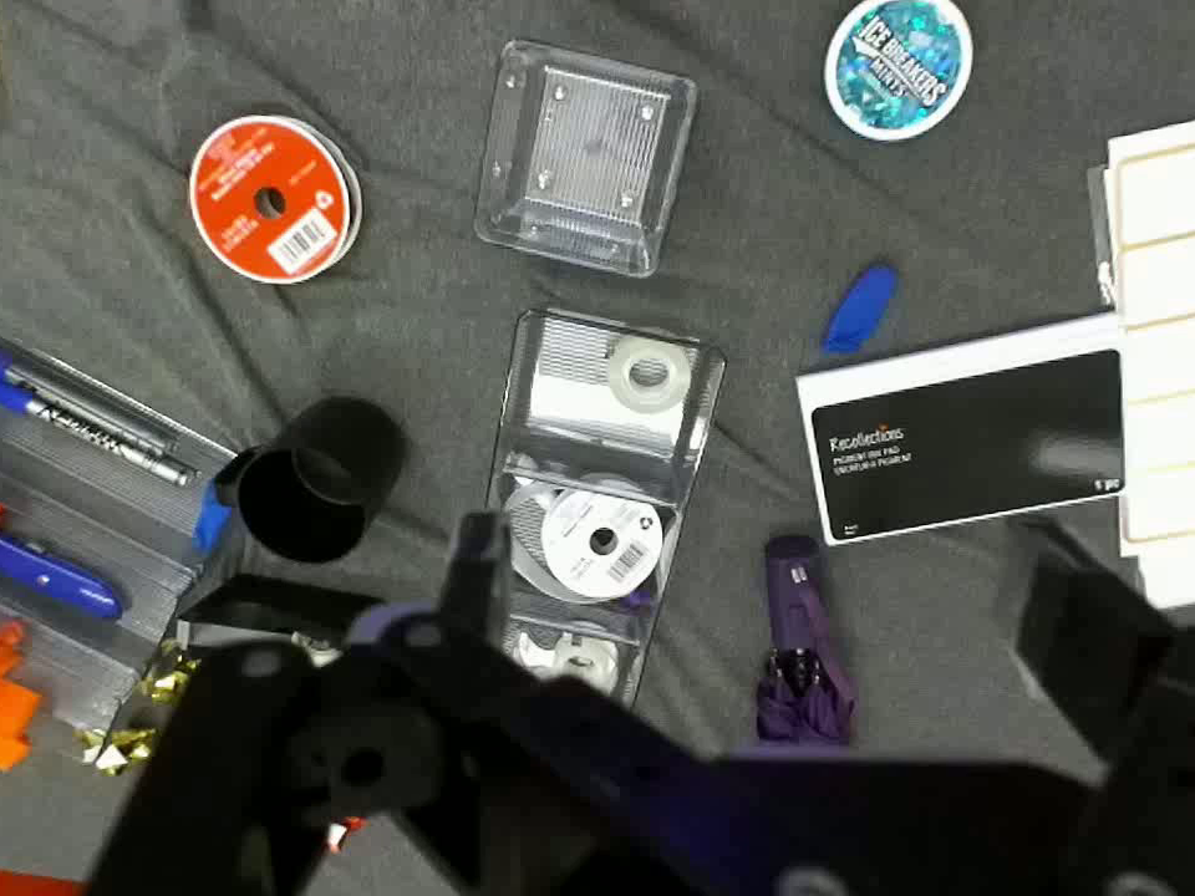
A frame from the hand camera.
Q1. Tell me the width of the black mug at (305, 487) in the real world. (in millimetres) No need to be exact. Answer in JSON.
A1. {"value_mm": 82}

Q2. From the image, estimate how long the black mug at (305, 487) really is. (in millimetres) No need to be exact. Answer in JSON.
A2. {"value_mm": 116}

